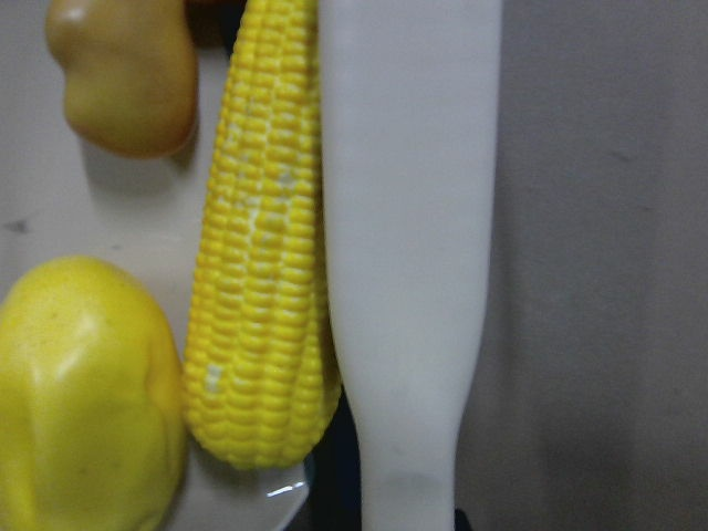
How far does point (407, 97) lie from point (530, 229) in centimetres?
9.8

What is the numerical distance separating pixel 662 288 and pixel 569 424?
63 millimetres

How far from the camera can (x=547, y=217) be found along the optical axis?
0.18 m

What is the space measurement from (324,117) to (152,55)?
0.07 m

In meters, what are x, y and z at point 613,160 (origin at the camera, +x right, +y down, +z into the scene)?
(0.091, -0.036, 0.181)

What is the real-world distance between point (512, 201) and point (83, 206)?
0.494ft

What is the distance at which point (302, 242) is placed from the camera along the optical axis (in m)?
0.13

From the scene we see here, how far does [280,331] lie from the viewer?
135 millimetres

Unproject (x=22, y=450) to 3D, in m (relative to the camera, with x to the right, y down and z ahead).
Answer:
(-0.087, 0.049, 0.132)

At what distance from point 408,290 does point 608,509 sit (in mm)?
162

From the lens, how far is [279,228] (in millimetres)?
130

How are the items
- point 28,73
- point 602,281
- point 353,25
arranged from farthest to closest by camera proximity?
point 602,281, point 28,73, point 353,25

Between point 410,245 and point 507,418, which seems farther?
point 507,418

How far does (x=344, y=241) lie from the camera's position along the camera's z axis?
0.368 feet

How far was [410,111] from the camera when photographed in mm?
105

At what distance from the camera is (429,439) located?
0.12 metres

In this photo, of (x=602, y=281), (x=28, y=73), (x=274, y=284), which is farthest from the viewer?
(x=602, y=281)

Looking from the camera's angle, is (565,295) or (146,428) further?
(565,295)

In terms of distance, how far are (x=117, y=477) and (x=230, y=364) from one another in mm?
44

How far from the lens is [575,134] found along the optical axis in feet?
0.59

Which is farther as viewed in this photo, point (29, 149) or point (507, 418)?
point (507, 418)

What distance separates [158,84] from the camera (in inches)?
6.04

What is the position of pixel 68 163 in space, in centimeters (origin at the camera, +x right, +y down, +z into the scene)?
(-9.8, -3.4, 17.4)
